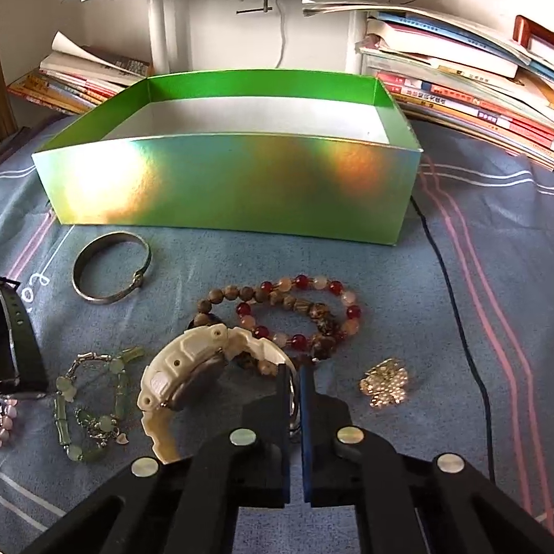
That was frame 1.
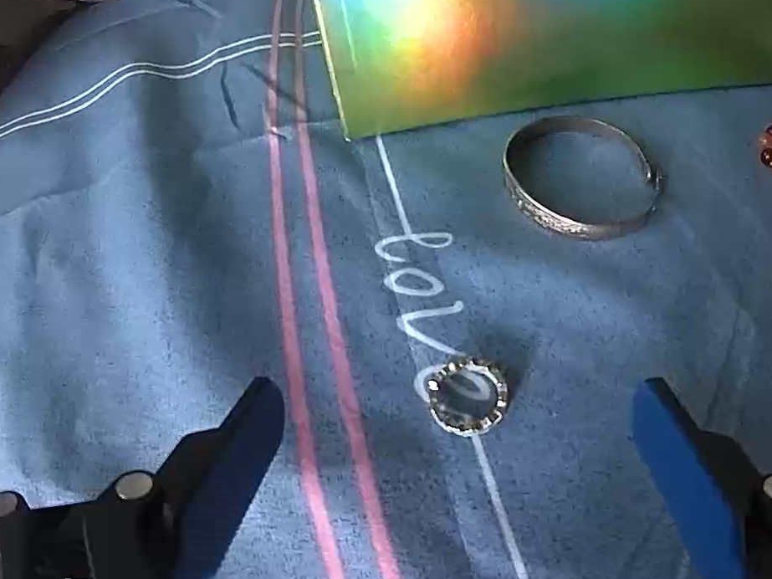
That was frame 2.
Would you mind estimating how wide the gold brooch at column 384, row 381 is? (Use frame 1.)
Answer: 2.1 cm
